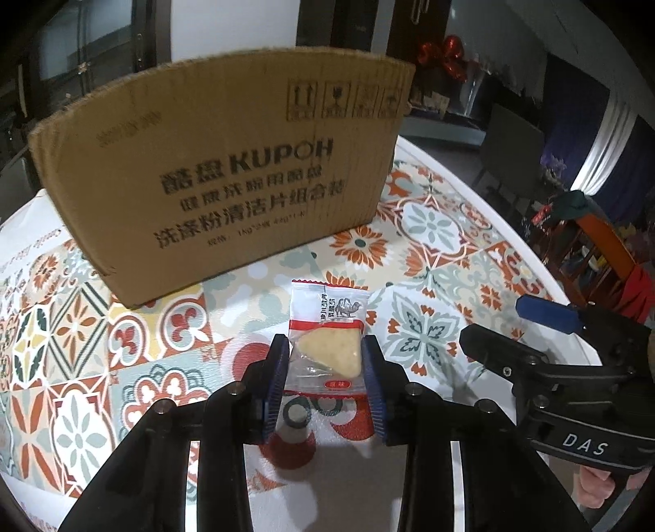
Give me the depth of point (479,369). Measure in mm. Leave out the unit.
Answer:
157
Give me the depth of point (309,337). Measure in mm. Leave out the unit.
Answer:
122
Give me the depth of point (477,332). Measure in mm. Leave out the unit.
Answer:
112
Give me the depth of point (454,127). Measure in mm. Leave out the unit.
Answer:
2030
Give me the depth of point (436,346). Measure in mm. Leave out the unit.
Answer:
167
Give me the depth of point (212,408). Measure in mm. Leave out the unit.
Answer:
65
Checking: how far is point (436,321) from my camera right now (mm)? Leave out the unit.
Answer:
180
